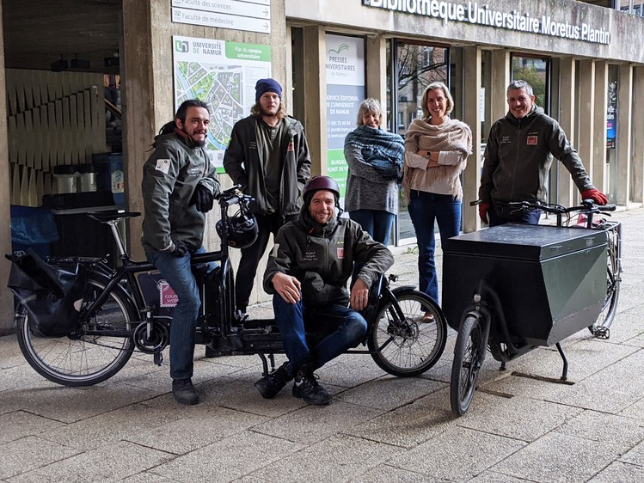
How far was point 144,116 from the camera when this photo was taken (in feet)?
25.0

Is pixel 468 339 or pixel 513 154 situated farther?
pixel 513 154

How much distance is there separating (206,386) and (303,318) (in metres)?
0.78

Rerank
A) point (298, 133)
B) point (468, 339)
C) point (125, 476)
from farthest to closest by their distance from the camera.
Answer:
1. point (298, 133)
2. point (468, 339)
3. point (125, 476)

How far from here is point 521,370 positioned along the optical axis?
19.7 feet

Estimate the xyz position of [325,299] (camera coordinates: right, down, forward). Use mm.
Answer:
(20, 337, 5539)

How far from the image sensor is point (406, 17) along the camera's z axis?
11.2 meters

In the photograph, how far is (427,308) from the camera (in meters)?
5.94

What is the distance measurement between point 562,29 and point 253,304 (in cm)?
839

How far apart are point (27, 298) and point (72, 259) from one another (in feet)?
1.17

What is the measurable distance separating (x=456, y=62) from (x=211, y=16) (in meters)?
5.76

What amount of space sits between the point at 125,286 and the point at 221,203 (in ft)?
2.61

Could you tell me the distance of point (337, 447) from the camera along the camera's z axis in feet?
15.1

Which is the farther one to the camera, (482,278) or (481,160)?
(481,160)

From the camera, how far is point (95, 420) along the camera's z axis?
5105 mm

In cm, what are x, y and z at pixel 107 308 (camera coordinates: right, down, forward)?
(-130, 41, 577)

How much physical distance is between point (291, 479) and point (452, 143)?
12.6 ft

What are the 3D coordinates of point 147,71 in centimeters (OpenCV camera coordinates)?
(-139, -135, 761)

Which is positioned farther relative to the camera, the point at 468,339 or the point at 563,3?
the point at 563,3

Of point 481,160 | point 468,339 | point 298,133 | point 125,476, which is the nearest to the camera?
point 125,476

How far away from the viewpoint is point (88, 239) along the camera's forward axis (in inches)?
356

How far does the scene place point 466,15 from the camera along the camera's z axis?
1228cm

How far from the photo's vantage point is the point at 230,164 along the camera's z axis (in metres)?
6.76
